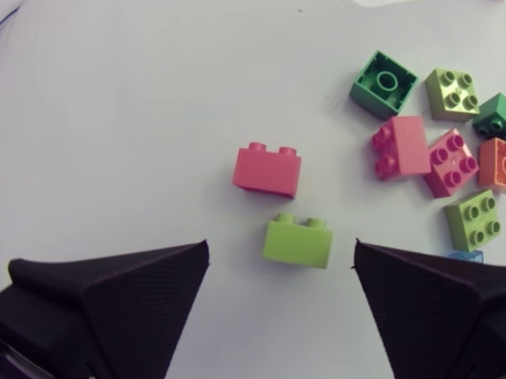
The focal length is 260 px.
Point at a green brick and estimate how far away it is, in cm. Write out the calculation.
Pixel: (297, 244)
Endpoints: (266, 234), (330, 245)
Apparent span = sqrt((330 - 266)^2 + (245 - 234)^2) = 65 px
Physical span: about 3.0 cm
Depth = focal length * physical span / apparent span = 260 * 3.0 / 65 = 12.0 cm
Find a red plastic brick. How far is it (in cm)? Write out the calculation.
Pixel: (266, 169)
Endpoints: (235, 163), (298, 173)
Apparent span = sqrt((298 - 235)^2 + (173 - 163)^2) = 64 px
Physical span: about 3.1 cm
Depth = focal length * physical span / apparent span = 260 * 3.1 / 64 = 12.6 cm
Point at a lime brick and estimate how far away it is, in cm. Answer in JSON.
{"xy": [471, 215], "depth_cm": 13.0}
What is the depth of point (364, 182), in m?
0.155
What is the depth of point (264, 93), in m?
0.166
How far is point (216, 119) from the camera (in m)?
0.165
